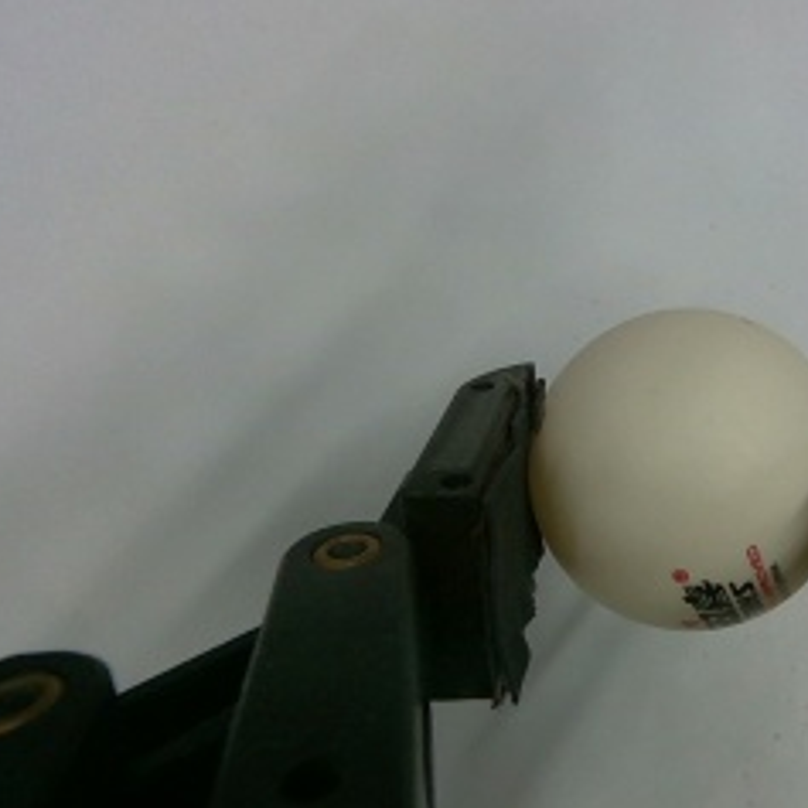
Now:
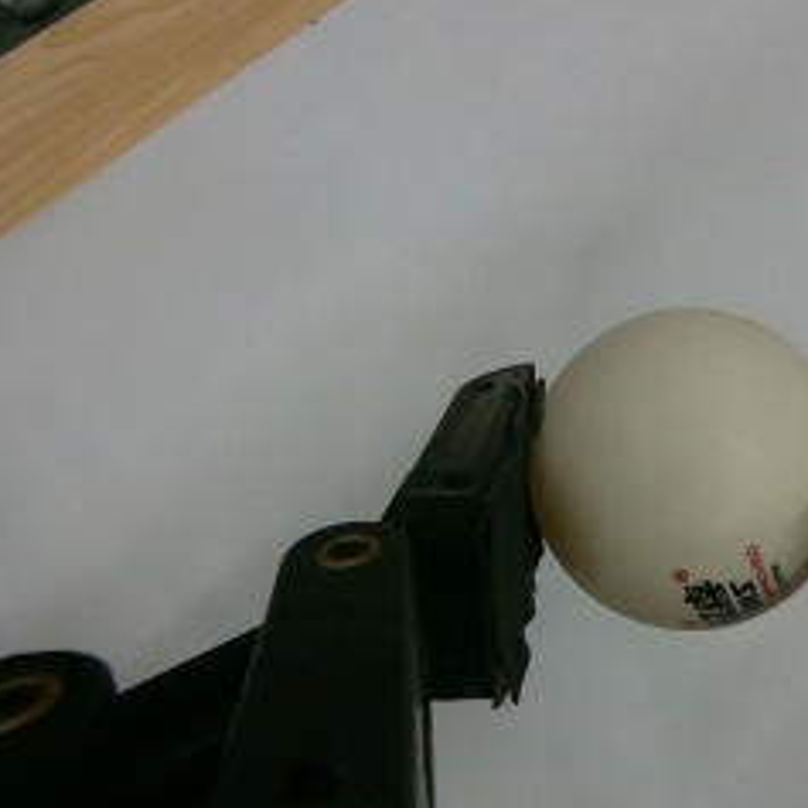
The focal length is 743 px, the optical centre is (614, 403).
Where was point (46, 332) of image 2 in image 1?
out of view
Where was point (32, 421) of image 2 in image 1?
out of view
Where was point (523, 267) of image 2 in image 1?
[41, 377]
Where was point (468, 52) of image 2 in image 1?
out of view
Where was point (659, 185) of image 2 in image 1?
[290, 201]
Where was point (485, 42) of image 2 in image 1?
out of view
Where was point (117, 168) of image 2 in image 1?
out of view
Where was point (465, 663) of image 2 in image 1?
on the gripper
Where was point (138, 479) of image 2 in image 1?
out of view
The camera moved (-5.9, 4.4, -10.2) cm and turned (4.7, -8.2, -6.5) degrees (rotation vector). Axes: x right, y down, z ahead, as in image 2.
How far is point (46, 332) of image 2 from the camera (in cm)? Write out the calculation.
Match in image 1: out of view, so can't triangulate
Depth ≈ 25.2 cm
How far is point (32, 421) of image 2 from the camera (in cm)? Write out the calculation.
Match in image 1: out of view, so can't triangulate
Depth ≈ 24.3 cm
